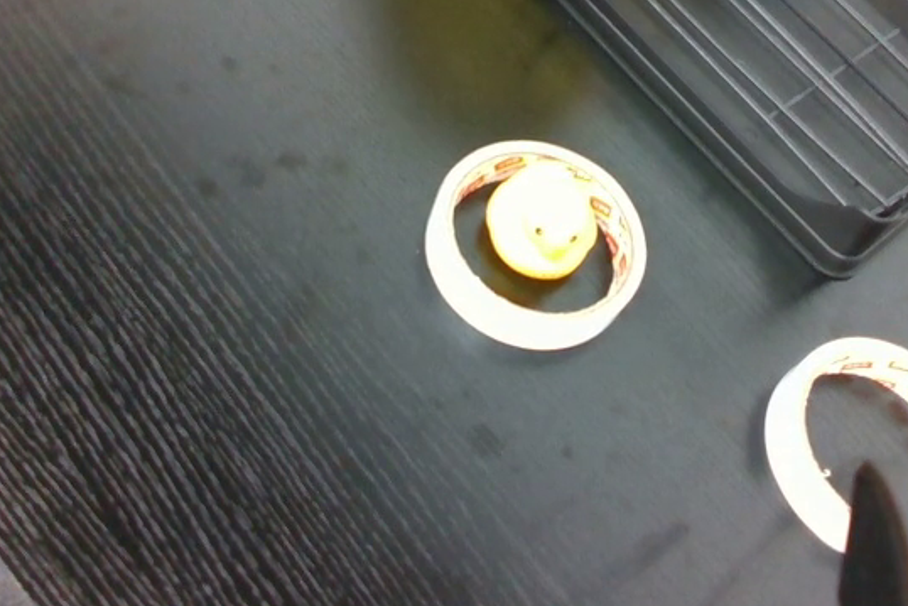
**After a horizontal flip of this frame, like a selfie preview, where would the rack near [827, 12] appear: right or left?**
left

**Which way does the rack near [827, 12] travel if it's shoved inward, toward the photo's middle, right or left?**
left

